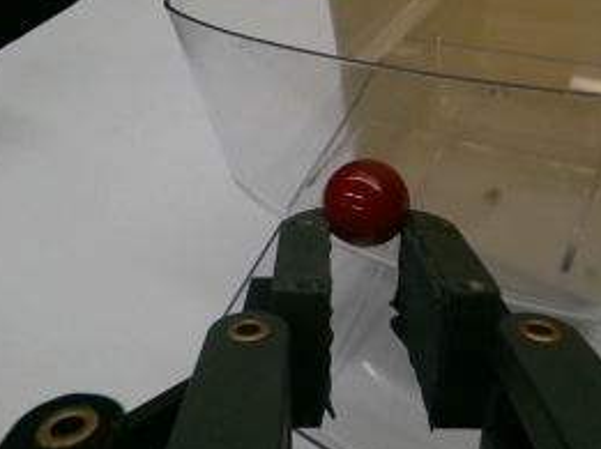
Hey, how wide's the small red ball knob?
18mm
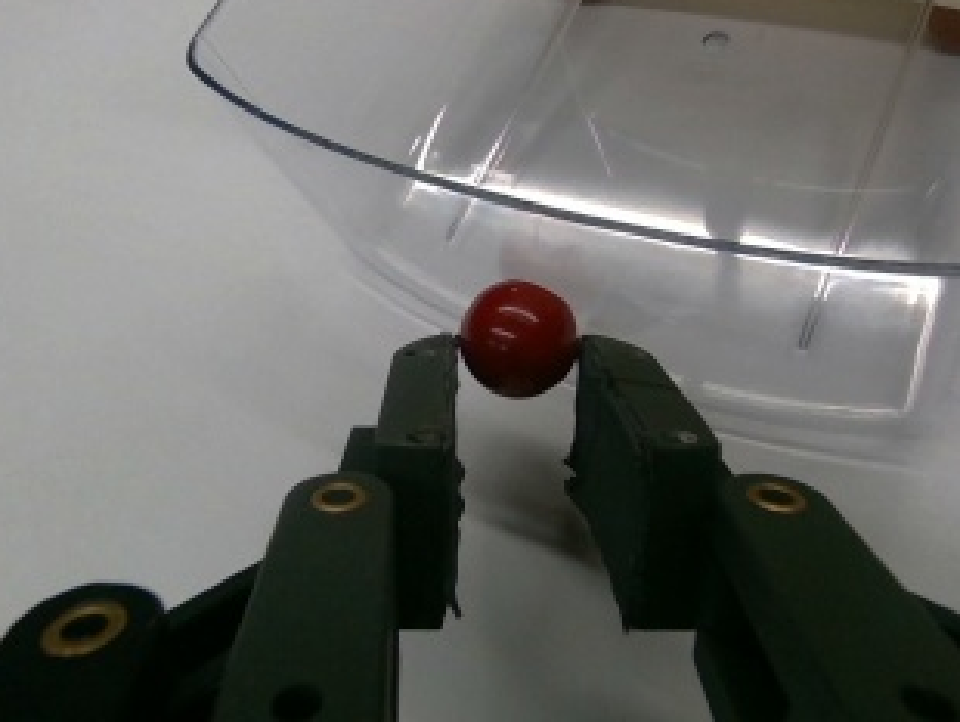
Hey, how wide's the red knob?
17mm
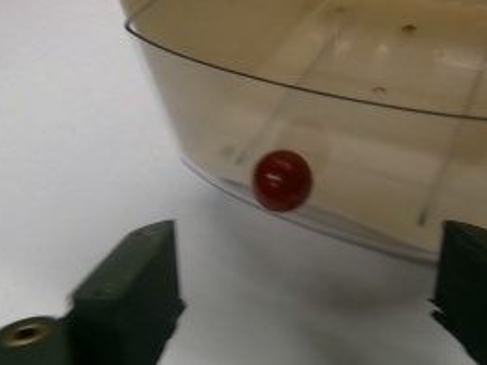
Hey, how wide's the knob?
18mm
